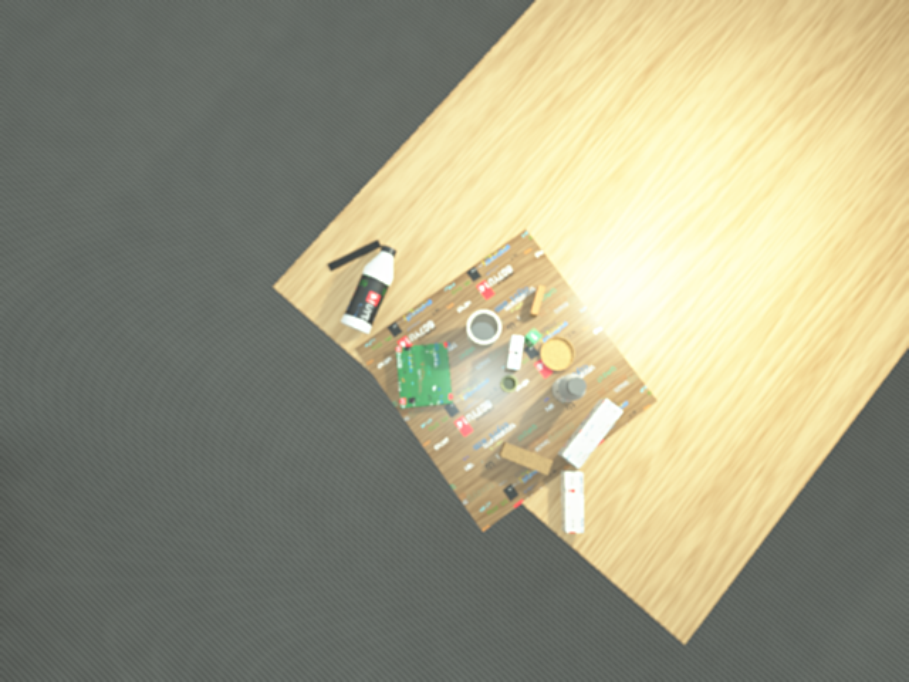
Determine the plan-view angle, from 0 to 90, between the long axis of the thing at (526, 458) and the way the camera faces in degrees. around 67°
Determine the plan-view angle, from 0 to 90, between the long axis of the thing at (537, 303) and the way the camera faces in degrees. around 19°
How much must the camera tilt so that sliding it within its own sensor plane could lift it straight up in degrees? around 82°
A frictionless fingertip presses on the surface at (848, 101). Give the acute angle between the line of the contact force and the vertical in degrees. around 0°
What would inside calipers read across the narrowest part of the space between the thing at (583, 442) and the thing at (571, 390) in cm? around 3.9 centimeters
